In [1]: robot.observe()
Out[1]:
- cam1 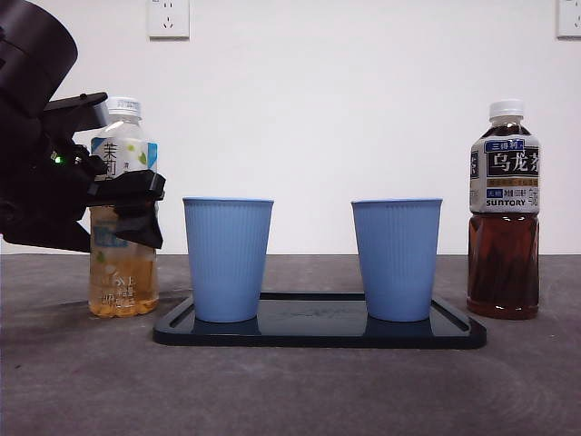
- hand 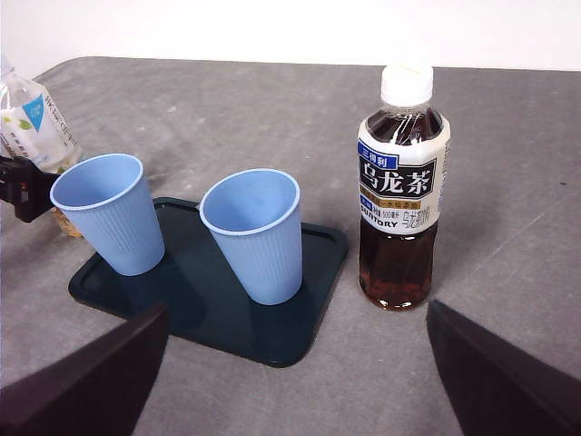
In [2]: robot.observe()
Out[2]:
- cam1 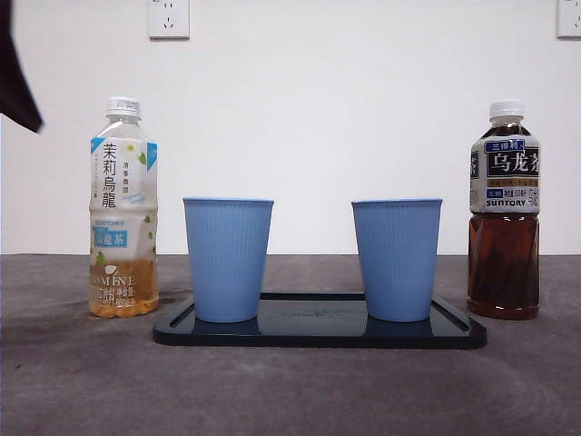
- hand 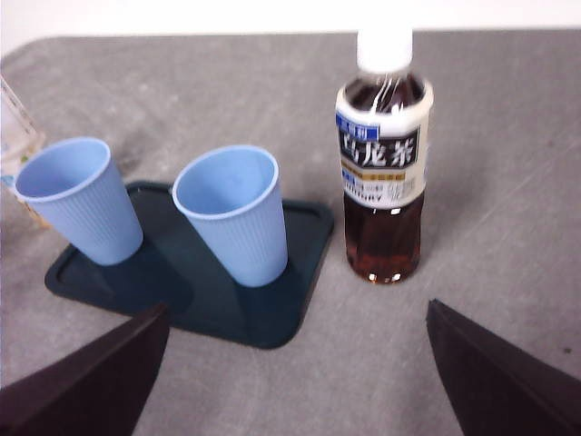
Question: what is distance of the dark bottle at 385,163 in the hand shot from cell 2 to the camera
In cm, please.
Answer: About 25.6 cm.

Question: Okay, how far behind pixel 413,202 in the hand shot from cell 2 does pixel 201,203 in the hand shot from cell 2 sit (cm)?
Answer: About 5.6 cm.

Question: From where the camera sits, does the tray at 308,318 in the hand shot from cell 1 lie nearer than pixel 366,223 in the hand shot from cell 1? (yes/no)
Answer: No.

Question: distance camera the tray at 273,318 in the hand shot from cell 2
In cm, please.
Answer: About 34.6 cm.

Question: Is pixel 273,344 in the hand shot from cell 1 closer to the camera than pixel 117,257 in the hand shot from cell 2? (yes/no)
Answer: Yes.

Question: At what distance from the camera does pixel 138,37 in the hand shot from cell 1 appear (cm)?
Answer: About 85.0 cm.

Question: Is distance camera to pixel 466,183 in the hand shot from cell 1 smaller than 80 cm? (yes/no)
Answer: Yes.

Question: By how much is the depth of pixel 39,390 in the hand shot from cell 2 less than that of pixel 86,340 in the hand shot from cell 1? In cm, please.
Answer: 31.3 cm.

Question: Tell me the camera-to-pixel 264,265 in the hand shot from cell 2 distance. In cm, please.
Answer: About 34.7 cm.

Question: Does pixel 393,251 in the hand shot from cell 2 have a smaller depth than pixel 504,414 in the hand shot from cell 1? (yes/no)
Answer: No.

